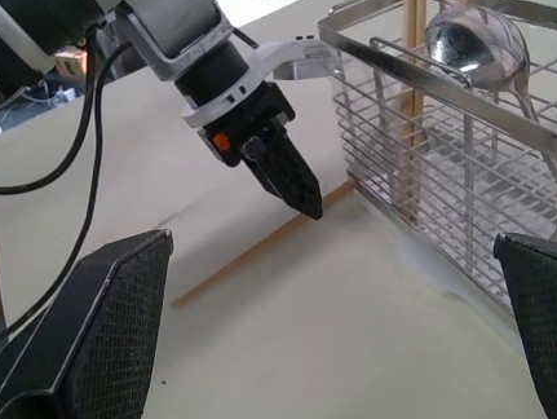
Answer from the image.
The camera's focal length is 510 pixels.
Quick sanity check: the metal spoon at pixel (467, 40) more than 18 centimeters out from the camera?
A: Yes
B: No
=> A
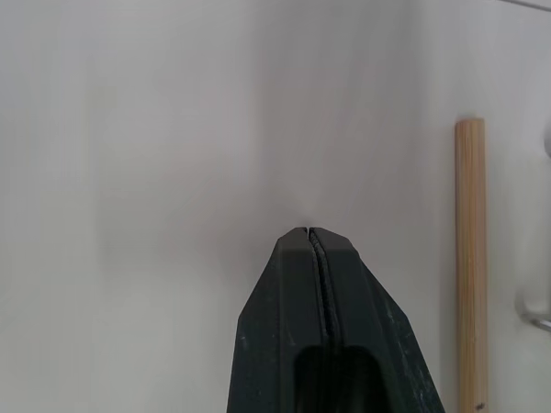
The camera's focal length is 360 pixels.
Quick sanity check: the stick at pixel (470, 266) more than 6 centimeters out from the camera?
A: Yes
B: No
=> A
